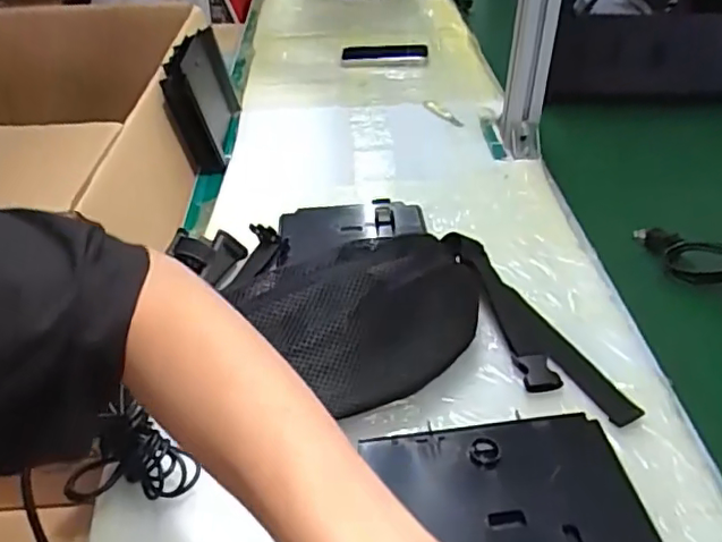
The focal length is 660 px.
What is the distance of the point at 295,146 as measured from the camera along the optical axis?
1032 millimetres

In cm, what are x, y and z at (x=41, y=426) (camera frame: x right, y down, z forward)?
(-14.7, 7.2, 30.2)

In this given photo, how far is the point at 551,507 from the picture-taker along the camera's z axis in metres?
0.411

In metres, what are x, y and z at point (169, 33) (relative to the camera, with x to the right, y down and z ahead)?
(-0.293, -0.363, 1.002)

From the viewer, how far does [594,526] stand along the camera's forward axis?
0.405 metres

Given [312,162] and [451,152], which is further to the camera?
[312,162]

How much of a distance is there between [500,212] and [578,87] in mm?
308

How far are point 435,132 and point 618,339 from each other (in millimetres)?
425

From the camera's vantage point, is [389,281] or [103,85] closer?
[389,281]

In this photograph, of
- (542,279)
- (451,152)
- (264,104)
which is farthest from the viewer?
(264,104)

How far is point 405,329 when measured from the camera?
0.502 m

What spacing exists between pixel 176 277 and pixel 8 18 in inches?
37.87

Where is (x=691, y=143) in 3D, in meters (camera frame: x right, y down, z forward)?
(0.507, -0.195, 1.003)

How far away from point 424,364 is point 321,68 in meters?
0.727

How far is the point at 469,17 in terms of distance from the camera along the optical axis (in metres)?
1.364

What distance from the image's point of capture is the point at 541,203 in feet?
2.385

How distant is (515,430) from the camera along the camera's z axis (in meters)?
0.453

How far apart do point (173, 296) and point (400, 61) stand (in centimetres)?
84.5

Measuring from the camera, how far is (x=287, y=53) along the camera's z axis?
1152mm

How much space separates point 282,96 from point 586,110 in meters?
0.450

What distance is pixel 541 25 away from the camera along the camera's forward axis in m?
0.769

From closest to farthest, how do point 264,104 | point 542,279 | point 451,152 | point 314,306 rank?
point 314,306, point 542,279, point 451,152, point 264,104

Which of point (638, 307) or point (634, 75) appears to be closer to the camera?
point (638, 307)
